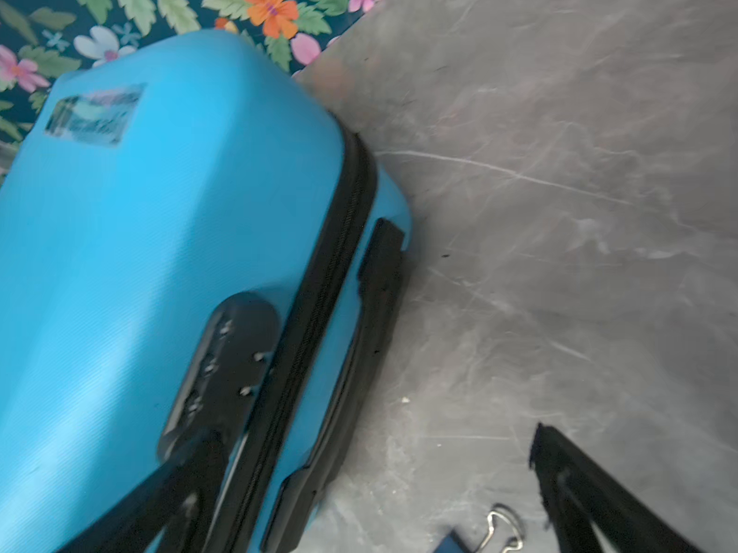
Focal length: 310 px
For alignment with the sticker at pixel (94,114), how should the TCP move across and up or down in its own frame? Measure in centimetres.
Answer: left: 16.1cm, up: 7.7cm
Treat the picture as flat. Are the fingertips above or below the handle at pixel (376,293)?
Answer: below
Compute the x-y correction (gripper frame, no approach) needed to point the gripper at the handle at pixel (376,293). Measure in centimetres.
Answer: right: 0.2cm, down: 2.7cm
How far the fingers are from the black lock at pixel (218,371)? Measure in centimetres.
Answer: roughly 8.1cm
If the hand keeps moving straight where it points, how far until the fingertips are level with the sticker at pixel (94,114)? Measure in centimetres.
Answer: roughly 13.9cm
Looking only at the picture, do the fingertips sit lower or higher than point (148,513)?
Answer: higher
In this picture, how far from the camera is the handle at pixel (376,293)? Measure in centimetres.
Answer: roughly 21.7cm
